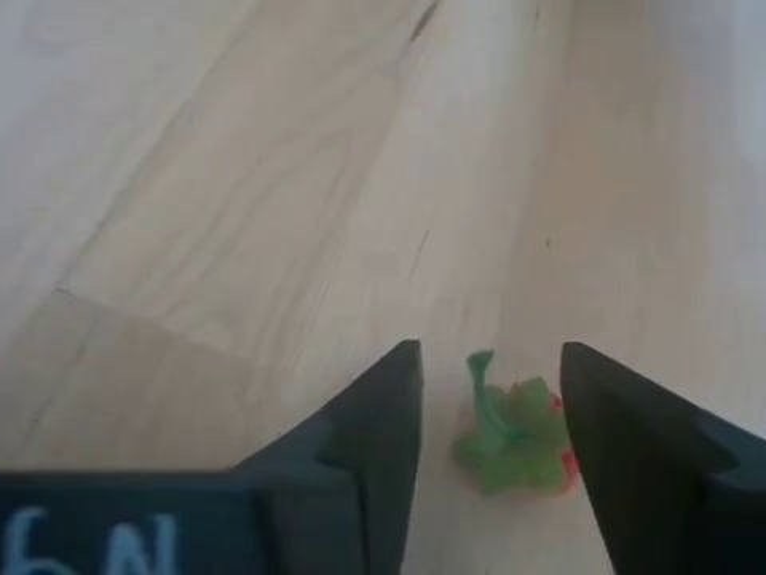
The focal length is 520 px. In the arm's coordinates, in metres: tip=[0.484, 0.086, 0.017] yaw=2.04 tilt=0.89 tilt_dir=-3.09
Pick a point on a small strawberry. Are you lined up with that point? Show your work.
Small strawberry: pixel (513, 440)
Where the gripper would land if lowered vertically: (459, 385)
Offset right in the image ≈ 0.012 m
Offset up in the image ≈ -0.012 m
Image right, in the arm's axes = (cos(yaw), sin(yaw)) = (cos(2.04), sin(2.04)) = (-0.452, 0.892)
Image up, in the arm's axes = (-sin(yaw), cos(yaw)) = (-0.892, -0.452)
Move = offset right × image right + offset up × image up = 0.012 × (-0.452, 0.892) + (-0.012) × (-0.892, -0.452) = (0.005, 0.016) m
Goal = tip + move = (0.484, 0.086) + (0.005, 0.016) = (0.489, 0.102) m
Length of the move = √(0.005² + 0.016²) = 0.017 m
Lined up (within 0.02 m)? 0.017 < 0.02, so yes
